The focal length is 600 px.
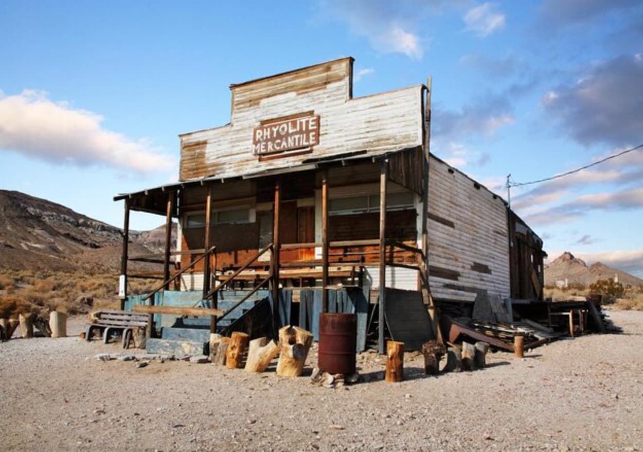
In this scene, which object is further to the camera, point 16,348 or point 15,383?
point 16,348

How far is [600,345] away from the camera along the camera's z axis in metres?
15.1

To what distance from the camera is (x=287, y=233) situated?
55.5 ft

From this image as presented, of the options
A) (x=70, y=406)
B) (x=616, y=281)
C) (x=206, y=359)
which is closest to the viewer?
(x=70, y=406)

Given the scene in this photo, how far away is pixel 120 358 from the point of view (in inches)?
468

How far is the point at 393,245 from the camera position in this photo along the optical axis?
13.5m

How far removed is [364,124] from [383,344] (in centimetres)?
635

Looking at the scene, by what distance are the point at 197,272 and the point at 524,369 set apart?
1059 centimetres

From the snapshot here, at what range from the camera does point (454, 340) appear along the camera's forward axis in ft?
45.4

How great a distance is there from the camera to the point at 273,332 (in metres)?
13.7

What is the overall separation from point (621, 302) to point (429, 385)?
32.7 metres

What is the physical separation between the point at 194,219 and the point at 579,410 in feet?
45.3

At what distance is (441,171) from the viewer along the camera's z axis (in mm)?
15922

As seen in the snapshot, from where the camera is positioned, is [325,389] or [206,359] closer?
[325,389]

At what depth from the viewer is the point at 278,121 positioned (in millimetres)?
17969

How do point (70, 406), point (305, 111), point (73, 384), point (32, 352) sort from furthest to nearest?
point (305, 111)
point (32, 352)
point (73, 384)
point (70, 406)

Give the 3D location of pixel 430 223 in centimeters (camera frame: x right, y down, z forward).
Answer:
(270, -7, 1502)

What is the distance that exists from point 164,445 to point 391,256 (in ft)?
31.7

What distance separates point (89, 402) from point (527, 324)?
1389cm

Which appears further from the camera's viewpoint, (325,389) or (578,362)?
(578,362)

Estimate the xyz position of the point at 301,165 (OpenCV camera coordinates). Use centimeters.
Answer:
(-45, -134, 1345)

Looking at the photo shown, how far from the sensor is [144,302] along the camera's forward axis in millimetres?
15898

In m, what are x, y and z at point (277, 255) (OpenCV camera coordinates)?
(-1.00, 0.67, 13.79)
